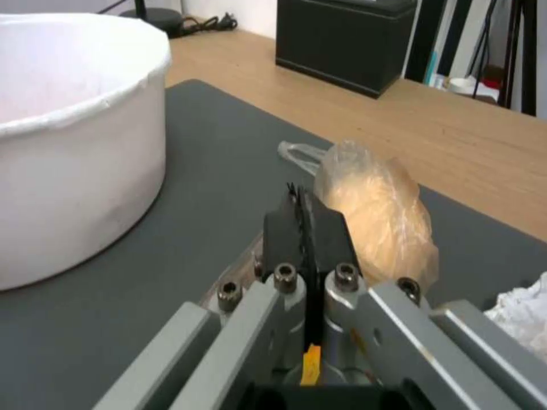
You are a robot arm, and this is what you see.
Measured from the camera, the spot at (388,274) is 6.6 inches away.
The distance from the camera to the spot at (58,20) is 11.2 inches.
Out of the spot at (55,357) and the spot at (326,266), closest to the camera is the spot at (326,266).
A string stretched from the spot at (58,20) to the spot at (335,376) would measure 14.2 inches.
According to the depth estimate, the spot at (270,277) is 3.9 inches from the camera.
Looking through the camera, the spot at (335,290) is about 3.6 inches away.
